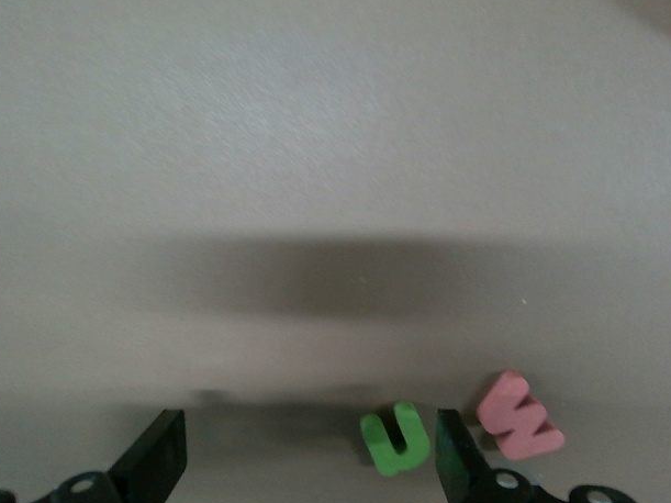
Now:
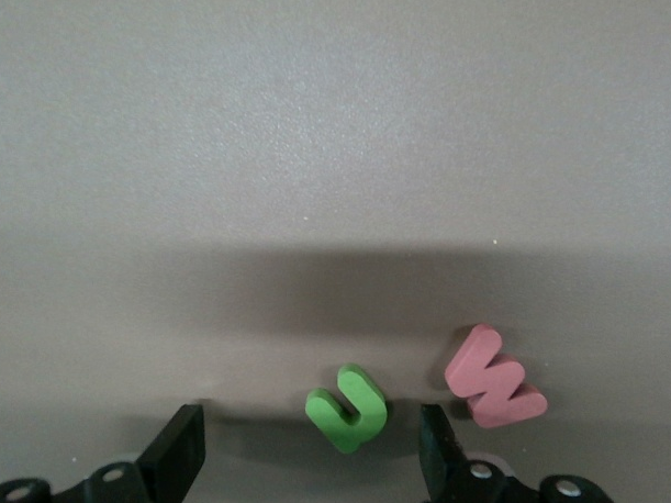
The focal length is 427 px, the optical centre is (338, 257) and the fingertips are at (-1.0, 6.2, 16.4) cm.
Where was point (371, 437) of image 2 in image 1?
[412, 466]
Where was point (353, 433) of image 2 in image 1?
[397, 460]
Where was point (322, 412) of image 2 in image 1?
[375, 436]
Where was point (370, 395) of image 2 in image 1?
[420, 432]
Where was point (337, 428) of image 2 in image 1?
[384, 453]
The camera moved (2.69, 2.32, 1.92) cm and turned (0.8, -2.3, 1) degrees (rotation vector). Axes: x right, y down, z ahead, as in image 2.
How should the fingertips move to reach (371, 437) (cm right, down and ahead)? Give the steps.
In image 1: (412, 466)
Lens distortion: small
Corrected for the turn = (412, 466) rotated by (-0.8, 2.3, -1) degrees = (434, 474)
Shift in x = 434 − 371 = 63 px
Pixels from centre = 434 − 338 = 96 px
Depth = (focal length × move right − pixels from centre × move ahead) ÷ shift = (427 × 2.69 − 96 × 1.92) ÷ 63 = (1148.63 − 184.32) ÷ 63 = 964.31 ÷ 63 = 15.3 cm
Right of the camera = (x − centre x) × depth ÷ focal length = (371 − 338) × 15.3 ÷ 427 = 1.2 cm
Down from the camera = (y − centre y) × depth ÷ focal length = (437 − 257) × 15.3 ÷ 427 = 6.4 cm
Offset = (right, down, depth) − fingertips = (1.2, 6.4, 15.3) − (-1.0, 6.2, 16.4) = (2.2, 0.2, -1.1) cm
Between the fingers? maybe
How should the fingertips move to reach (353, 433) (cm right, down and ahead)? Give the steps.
In image 1: (397, 460)
Lens distortion: small
Corrected for the turn = (397, 460) rotated by (-0.8, 2.3, -1) degrees = (419, 467)
Shift in x = 419 − 353 = 66 px
Pixels from centre = 419 − 338 = 81 px
Depth = (focal length × move right − pixels from centre × move ahead) ÷ shift = (427 × 2.69 − 81 × 1.92) ÷ 66 = (1148.63 − 155.52) ÷ 66 = 993.11 ÷ 66 = 15.0 cm
Right of the camera = (x − centre x) × depth ÷ focal length = (353 − 338) × 15.0 ÷ 427 = 0.5 cm
Down from the camera = (y − centre y) × depth ÷ focal length = (433 − 257) × 15.0 ÷ 427 = 6.2 cm
Offset = (right, down, depth) − fingertips = (0.5, 6.2, 15.0) − (-1.0, 6.2, 16.4) = (1.5, 0.0, -1.4) cm
Between the fingers? yes
